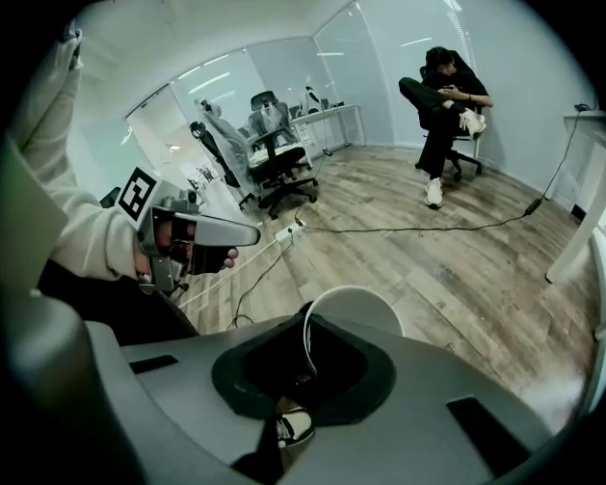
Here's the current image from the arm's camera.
pixel (287,232) camera distance - 99 centimeters
distance camera to pixel (277,220) - 124 centimeters
depth offset pixel (322,162) relative to pixel (273,247) - 118 centimeters
closest between pixel (333,150) and pixel (351,255) - pixel (351,255)
estimated depth of pixel (436,179) - 68 centimeters
distance between pixel (436,179) and pixel (273,247) - 117 centimeters
